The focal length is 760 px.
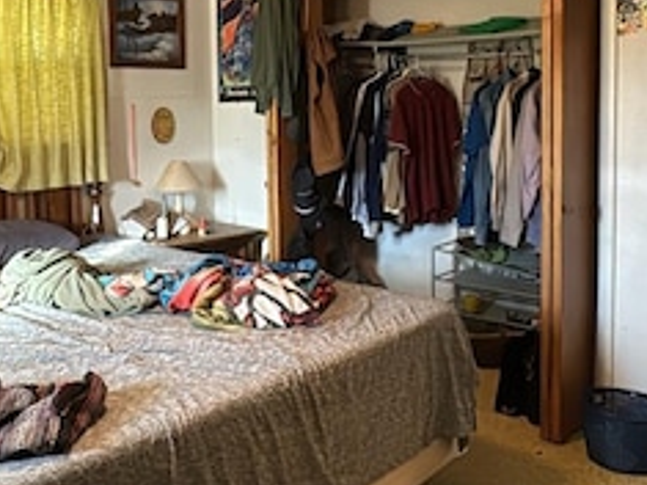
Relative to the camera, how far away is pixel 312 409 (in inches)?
82.1

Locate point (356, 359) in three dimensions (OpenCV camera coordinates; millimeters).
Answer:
(72, 319, 2248)

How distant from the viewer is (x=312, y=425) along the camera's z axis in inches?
82.1

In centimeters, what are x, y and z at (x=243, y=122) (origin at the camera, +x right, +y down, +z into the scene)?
(-50, -73, 451)

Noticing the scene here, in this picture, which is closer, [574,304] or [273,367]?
[273,367]

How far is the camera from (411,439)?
2483 mm

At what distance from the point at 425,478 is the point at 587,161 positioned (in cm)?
150

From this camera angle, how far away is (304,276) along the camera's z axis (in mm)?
2643

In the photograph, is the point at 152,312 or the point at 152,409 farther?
the point at 152,312

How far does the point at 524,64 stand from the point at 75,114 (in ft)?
7.46

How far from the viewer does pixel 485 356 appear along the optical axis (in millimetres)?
4197

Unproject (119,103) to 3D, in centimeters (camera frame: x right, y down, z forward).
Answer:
(-115, -78, 407)

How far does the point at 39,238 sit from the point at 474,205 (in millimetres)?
2094

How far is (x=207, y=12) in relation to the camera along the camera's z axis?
4494mm

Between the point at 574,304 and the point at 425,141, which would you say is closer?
the point at 574,304

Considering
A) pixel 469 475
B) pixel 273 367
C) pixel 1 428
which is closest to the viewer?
pixel 1 428

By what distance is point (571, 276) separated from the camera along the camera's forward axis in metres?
3.33

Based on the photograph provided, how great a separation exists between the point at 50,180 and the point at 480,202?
6.94ft

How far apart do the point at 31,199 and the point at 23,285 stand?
3.48ft

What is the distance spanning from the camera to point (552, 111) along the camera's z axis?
10.3 ft

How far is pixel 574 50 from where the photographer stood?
3.15 m

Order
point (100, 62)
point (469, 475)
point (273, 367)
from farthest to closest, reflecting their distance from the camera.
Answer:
1. point (100, 62)
2. point (469, 475)
3. point (273, 367)

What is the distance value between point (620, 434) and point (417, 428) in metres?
1.02
